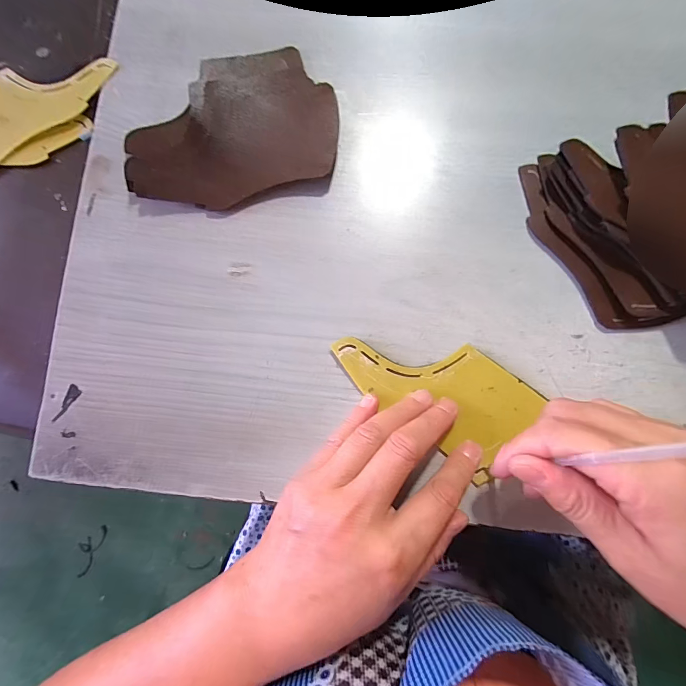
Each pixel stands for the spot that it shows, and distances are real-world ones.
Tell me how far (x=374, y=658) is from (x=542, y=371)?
19.5 cm

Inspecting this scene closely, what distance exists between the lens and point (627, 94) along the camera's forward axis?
0.269 meters

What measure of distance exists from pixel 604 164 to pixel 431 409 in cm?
19.5

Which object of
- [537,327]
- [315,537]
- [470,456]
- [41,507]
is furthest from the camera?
[41,507]

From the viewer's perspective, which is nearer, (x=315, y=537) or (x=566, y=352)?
(x=315, y=537)

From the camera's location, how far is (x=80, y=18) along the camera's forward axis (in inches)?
11.39

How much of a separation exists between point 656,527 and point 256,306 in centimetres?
23.2

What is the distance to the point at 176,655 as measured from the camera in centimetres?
19.0

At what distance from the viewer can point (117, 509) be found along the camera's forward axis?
101.7 cm

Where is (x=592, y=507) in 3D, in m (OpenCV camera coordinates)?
(0.111, 0.073, 0.157)

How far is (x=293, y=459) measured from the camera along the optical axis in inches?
9.03

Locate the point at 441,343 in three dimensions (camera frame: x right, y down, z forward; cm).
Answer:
(6.6, 0.0, 23.9)

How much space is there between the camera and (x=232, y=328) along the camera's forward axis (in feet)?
0.801

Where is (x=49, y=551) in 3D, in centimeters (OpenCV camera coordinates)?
(-86.3, 61.3, 104.4)

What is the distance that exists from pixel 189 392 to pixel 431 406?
159 millimetres

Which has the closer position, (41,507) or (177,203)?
(177,203)

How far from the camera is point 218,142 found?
0.825ft

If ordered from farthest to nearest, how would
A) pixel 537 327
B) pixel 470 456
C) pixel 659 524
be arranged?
pixel 537 327, pixel 470 456, pixel 659 524

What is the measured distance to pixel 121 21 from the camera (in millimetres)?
284

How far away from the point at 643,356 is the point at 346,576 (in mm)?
232

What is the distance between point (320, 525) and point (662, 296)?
0.252 meters

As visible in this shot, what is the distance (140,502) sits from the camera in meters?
1.022

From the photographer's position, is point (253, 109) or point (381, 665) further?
point (253, 109)
